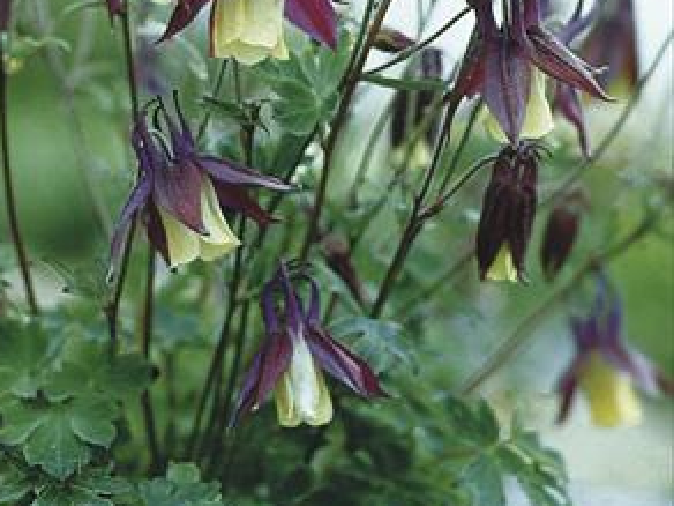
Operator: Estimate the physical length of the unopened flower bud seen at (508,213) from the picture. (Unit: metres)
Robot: About 0.026 m.
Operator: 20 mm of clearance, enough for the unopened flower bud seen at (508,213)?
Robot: Yes.
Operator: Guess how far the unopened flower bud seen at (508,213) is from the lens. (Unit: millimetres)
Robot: About 535 mm.
